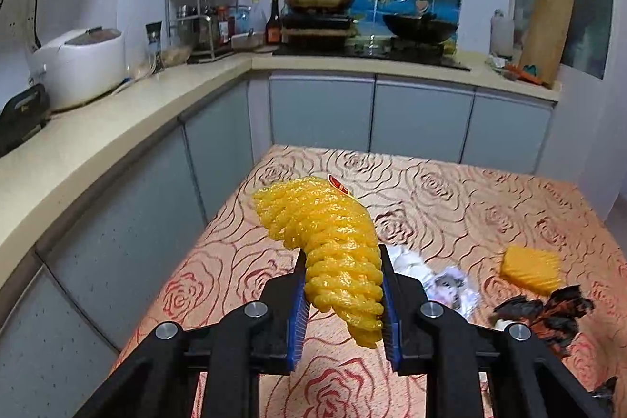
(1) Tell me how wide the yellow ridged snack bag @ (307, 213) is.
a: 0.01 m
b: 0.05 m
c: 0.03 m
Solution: c
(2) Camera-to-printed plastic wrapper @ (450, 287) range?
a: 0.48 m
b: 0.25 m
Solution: b
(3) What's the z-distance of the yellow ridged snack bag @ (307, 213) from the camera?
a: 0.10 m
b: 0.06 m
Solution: a
